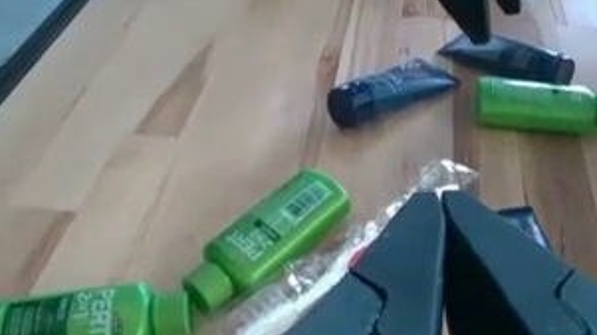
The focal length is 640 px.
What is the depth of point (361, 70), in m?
0.49
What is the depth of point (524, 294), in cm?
6.8
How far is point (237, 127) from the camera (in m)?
0.43
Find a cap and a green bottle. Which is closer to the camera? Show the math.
Cap: pixel (169, 310), depth ~ 30.2 cm
Green bottle: pixel (284, 224), depth ~ 34.1 cm
Comparison: 30.2 < 34.1
Answer: cap
